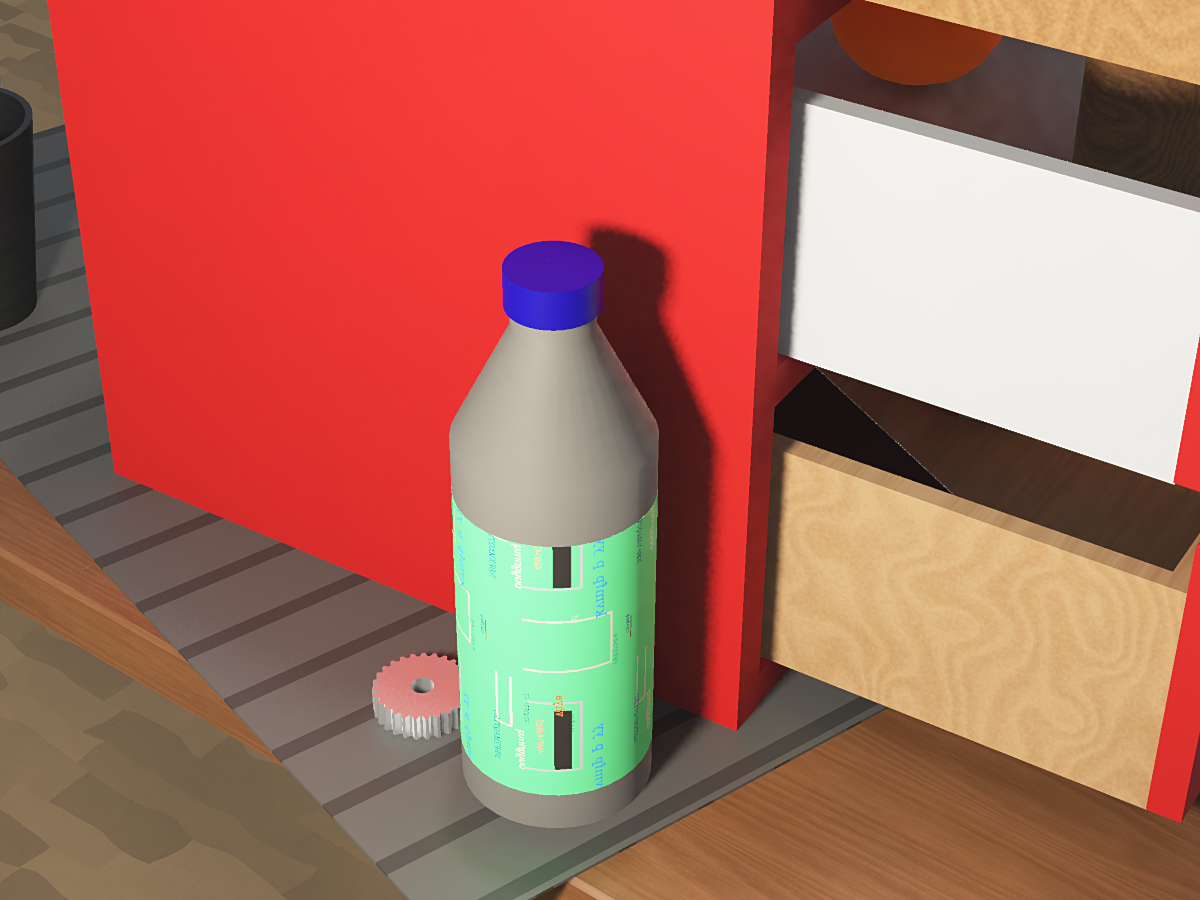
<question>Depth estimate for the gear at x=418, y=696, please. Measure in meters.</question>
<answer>That's 0.81 m.</answer>
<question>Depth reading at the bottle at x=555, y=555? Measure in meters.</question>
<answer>Somewhere near 0.71 m.</answer>
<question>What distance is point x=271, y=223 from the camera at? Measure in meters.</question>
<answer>Looks like 0.81 m.</answer>
